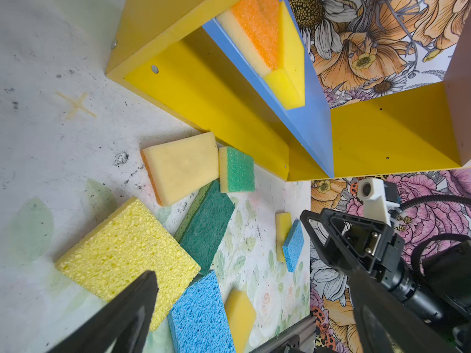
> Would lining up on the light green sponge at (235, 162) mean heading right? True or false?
False.
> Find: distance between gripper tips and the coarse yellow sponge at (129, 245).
16.2 cm.
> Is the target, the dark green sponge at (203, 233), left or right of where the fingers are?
Left.
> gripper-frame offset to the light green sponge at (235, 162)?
3.0 cm left, 5.5 cm down, 25.1 cm forward.
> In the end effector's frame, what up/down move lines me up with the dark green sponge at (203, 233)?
12.2 cm down.
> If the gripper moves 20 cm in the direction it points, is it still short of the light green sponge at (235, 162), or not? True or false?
True.
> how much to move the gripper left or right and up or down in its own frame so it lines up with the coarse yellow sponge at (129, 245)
12.3 cm left, 6.4 cm down.
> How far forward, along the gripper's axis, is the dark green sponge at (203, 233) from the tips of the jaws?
16.2 cm.
